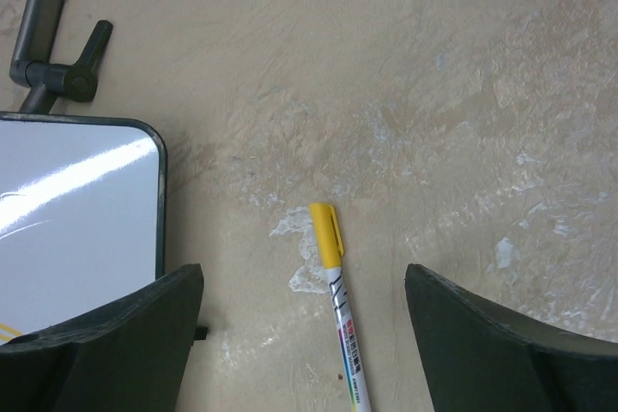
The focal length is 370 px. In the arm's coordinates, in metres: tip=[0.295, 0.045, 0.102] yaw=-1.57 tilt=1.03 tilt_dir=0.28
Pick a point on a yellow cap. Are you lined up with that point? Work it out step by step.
Yellow cap: pixel (330, 249)
Where the gripper would land if it went straight down: (365, 273)
Error right in the image ≈ -0.019 m
Error up in the image ≈ 0.014 m
Image right, in the arm's axes = (cos(yaw), sin(yaw)) = (cos(-1.57), sin(-1.57)) = (0.001, -1.000)
Image up, in the arm's axes = (-sin(yaw), cos(yaw)) = (1.000, 0.001)
Move = error right × image right + error up × image up = -0.019 × (0.001, -1.000) + 0.014 × (1.000, 0.001) = (0.014, 0.019) m
New position = tip + move = (0.295, 0.045) + (0.014, 0.019) = (0.309, 0.064) m
Distance to move = √(0.014² + 0.019²) = 0.024 m
Lined up (within 0.02 m)? 0.024 ≥ 0.02, so no
